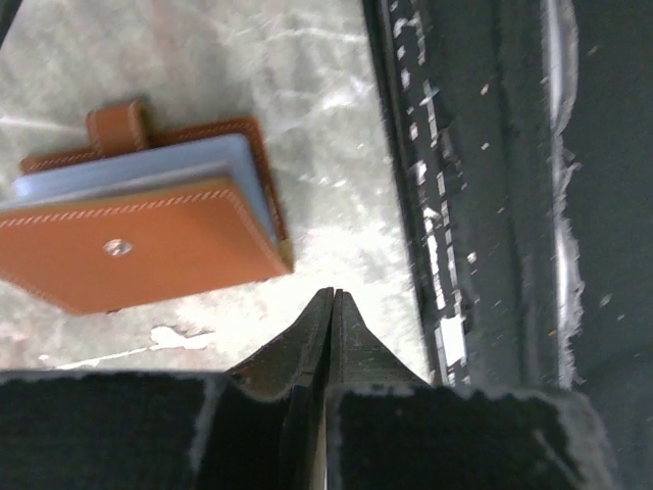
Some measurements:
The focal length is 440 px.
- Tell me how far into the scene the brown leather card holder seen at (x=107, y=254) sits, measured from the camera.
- Maybe 16 centimeters.
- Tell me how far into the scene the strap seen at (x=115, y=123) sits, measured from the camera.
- Maybe 17 centimeters.
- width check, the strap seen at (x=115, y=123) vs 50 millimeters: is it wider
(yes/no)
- no
